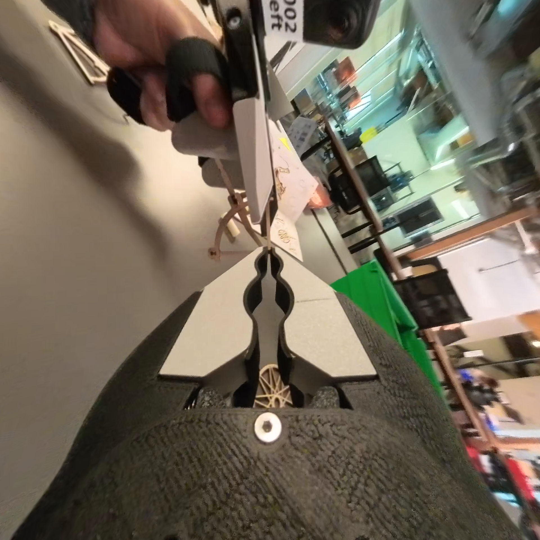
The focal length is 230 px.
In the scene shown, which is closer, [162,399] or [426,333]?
[162,399]

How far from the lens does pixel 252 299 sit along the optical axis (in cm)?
10.4

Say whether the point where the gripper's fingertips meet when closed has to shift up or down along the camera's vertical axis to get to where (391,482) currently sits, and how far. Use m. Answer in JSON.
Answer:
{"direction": "down", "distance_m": 0.053}

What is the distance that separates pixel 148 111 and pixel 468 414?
3.48m

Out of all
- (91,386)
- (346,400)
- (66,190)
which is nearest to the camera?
(346,400)

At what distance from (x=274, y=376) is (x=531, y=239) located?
6.36 metres

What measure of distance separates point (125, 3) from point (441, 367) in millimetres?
3334

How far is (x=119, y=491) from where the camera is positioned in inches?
1.63

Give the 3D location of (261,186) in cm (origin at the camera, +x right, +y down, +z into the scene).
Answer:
(-0.5, -4.8, 13.0)

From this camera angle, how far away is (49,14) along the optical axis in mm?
186

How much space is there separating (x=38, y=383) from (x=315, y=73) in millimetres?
5979

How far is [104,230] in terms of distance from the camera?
0.493 ft

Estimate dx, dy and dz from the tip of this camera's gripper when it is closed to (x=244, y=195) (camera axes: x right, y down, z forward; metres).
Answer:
(-0.021, -0.050, 0.038)

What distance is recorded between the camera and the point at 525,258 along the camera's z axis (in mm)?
4869

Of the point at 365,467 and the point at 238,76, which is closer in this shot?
the point at 365,467

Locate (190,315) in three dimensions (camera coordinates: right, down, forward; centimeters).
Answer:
(-3.0, 1.7, 8.4)

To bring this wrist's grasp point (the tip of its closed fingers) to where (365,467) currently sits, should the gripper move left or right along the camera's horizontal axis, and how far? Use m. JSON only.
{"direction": "right", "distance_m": 0.019}

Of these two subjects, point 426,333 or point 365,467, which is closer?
point 365,467

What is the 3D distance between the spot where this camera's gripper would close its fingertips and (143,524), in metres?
0.13

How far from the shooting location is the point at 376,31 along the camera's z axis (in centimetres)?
439.5

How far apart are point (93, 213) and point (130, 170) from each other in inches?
2.24

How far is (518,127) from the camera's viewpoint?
11.405 feet

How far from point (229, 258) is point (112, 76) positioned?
0.17 m

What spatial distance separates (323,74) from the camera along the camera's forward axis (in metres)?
4.75

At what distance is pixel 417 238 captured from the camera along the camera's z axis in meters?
3.92

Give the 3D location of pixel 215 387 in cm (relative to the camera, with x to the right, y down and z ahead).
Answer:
(-1.6, 3.4, 6.5)

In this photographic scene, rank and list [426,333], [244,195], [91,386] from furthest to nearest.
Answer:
[426,333], [244,195], [91,386]
